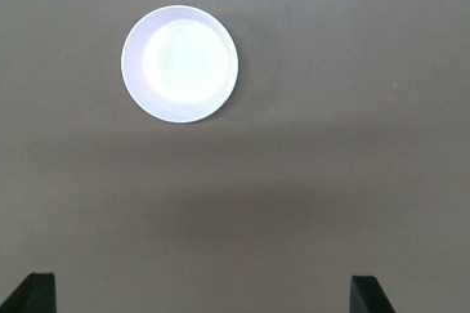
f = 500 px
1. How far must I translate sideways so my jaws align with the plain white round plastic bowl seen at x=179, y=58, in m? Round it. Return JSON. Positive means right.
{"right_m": -0.05}
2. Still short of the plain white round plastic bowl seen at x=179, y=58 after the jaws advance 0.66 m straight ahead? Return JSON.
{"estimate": false}
